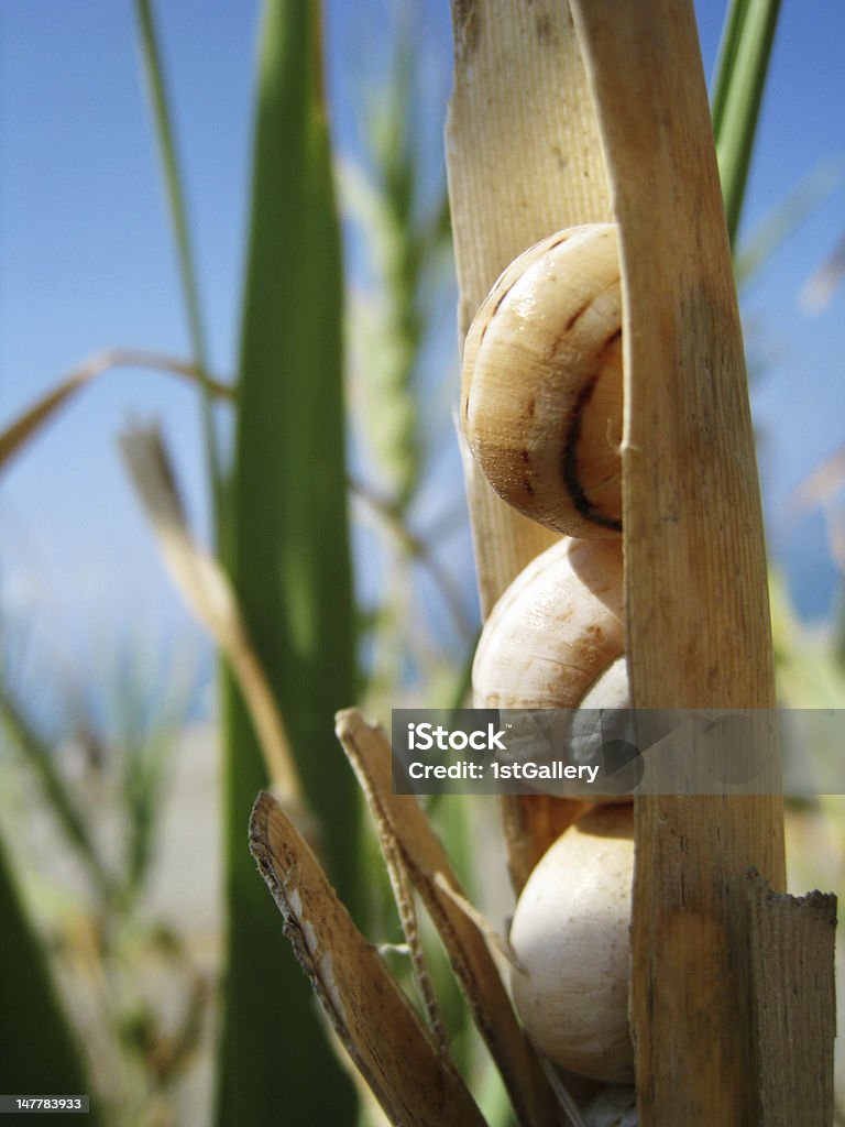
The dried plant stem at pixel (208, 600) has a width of 0.4 cm.
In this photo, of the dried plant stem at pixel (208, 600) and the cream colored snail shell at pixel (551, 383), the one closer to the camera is the cream colored snail shell.
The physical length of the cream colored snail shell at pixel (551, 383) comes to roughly 1.4 cm.
